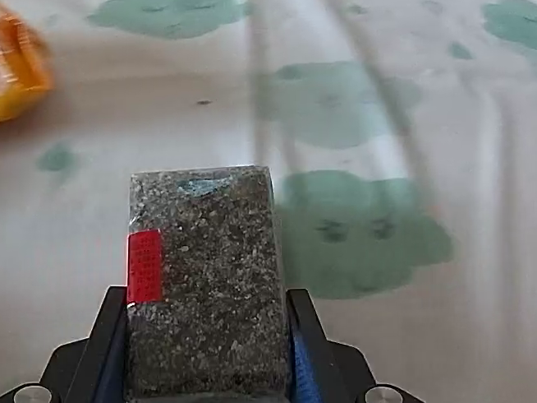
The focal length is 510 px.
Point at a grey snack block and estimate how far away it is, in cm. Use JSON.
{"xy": [203, 271], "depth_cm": 10.9}
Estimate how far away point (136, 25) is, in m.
0.217
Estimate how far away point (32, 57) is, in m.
0.158
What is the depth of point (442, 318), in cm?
12.5
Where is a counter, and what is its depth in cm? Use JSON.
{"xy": [489, 124], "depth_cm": 16.7}
